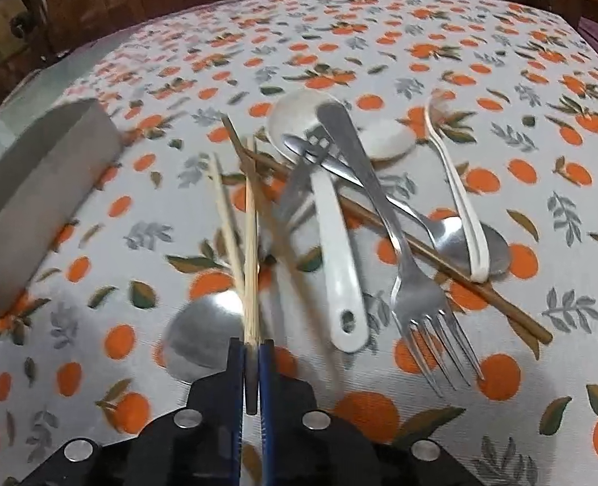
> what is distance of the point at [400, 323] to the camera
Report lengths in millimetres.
147 mm
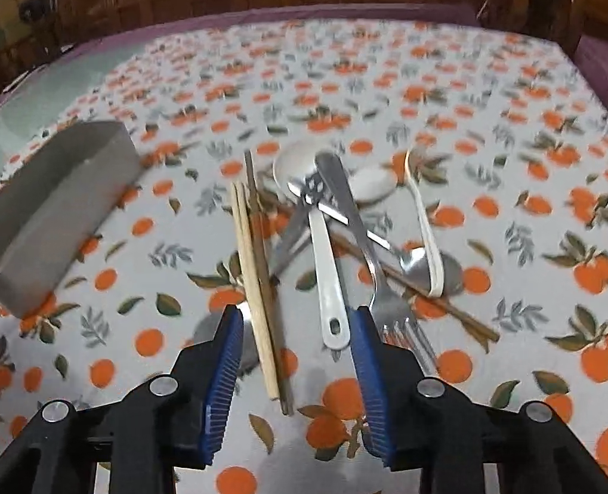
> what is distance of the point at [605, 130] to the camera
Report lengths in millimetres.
304 mm
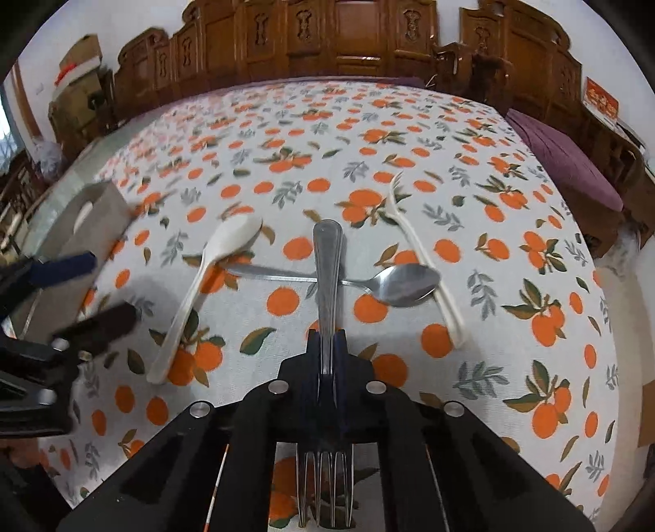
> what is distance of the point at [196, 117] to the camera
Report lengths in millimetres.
400 mm
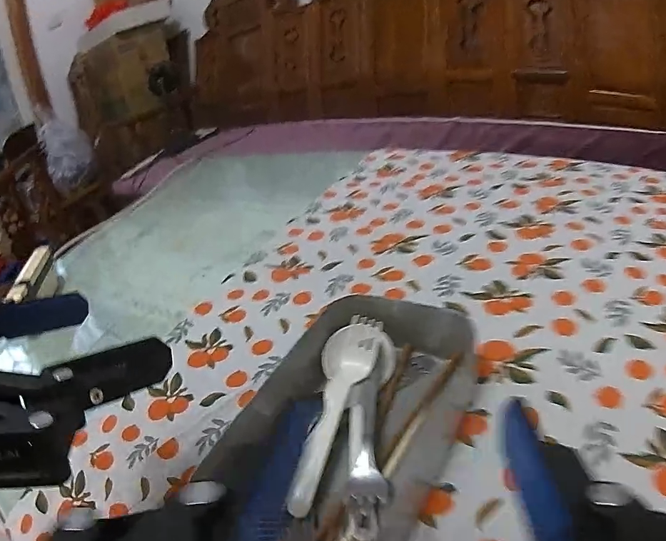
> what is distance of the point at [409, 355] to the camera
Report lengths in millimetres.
348 mm
